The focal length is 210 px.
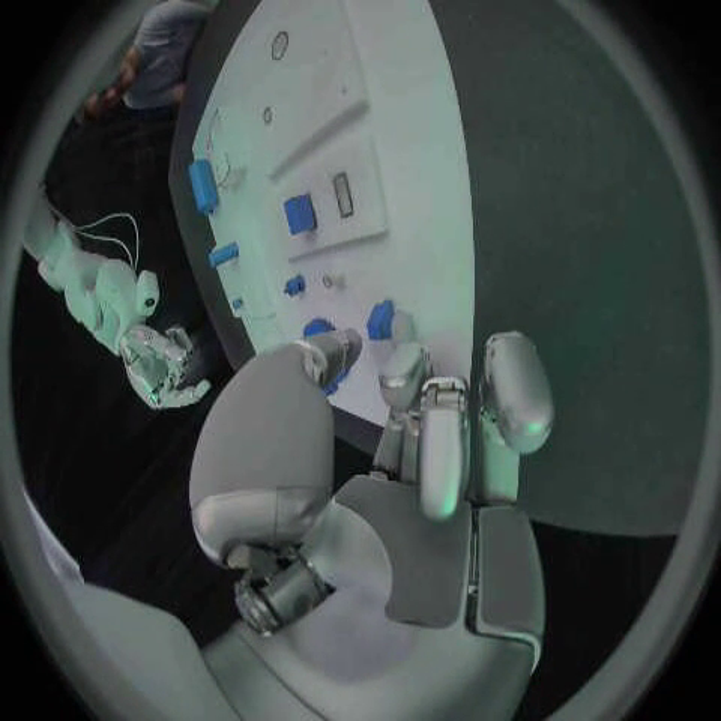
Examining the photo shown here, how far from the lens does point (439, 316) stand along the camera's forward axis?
13.4cm

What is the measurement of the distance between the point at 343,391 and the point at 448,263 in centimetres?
18.0

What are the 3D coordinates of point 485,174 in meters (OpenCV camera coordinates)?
(0.063, -0.077, 0.078)

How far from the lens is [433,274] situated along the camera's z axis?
0.122m

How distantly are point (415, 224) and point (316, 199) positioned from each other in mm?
77

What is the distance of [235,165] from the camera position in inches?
6.05

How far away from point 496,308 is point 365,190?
100 millimetres

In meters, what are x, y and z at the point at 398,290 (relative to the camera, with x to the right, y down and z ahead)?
(0.026, -0.041, 0.143)

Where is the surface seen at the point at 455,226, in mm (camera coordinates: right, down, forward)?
(53, -61, 100)

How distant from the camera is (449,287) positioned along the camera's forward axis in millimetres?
120

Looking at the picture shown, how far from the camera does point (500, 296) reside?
0.342 ft

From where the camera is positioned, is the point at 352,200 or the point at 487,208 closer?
the point at 487,208

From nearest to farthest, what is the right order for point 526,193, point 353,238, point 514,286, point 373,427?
point 526,193 → point 514,286 → point 353,238 → point 373,427

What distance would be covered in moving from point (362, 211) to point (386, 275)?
0.132ft

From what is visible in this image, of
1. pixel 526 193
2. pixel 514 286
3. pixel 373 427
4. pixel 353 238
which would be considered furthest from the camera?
pixel 373 427

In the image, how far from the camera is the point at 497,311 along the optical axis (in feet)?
0.359

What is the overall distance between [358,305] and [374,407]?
10.2cm

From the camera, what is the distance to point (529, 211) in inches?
2.89

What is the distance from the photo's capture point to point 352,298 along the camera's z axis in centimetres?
17.2

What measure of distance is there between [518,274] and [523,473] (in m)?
0.164

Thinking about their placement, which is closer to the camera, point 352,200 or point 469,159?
point 469,159

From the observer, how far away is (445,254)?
111mm

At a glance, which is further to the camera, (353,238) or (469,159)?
(353,238)
